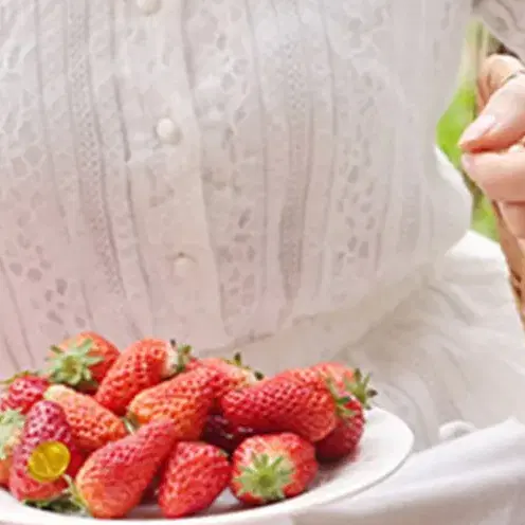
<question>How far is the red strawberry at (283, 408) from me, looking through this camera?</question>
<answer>106.9 cm.</answer>
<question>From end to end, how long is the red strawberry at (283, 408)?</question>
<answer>4.8 cm.</answer>
